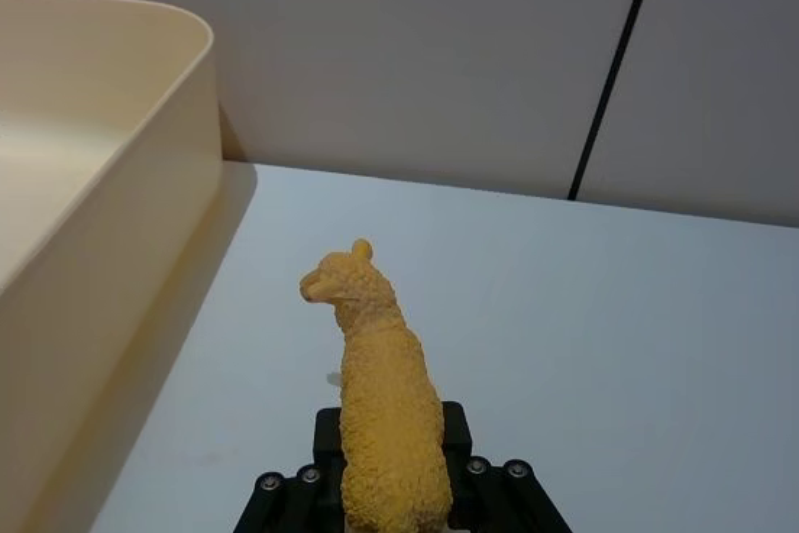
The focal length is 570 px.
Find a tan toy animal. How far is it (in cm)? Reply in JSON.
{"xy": [395, 478], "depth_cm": 14.6}
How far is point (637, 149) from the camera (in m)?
0.307
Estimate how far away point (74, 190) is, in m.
0.296
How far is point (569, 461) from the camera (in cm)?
21.2
